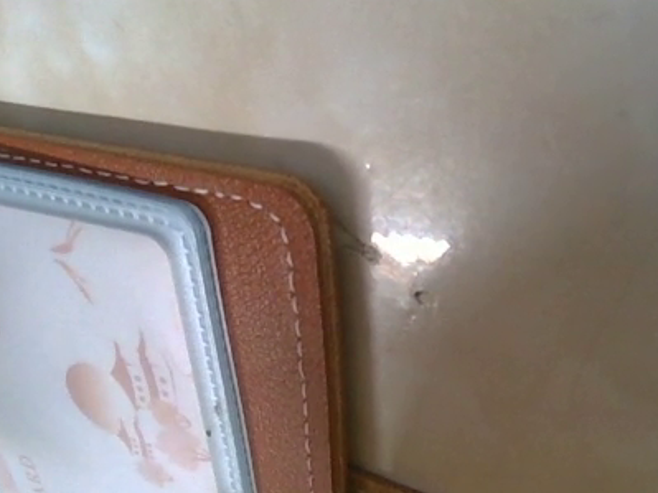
Which is nearer in depth, the spot at (335, 73) or the spot at (20, 121)?
the spot at (335, 73)
How much distance separates the camera from the spot at (114, 274)? Answer in cm. No need to be exact.
8 centimetres
i need the depth for the spot at (314, 342)
Answer in cm. No need to be exact.
7 centimetres
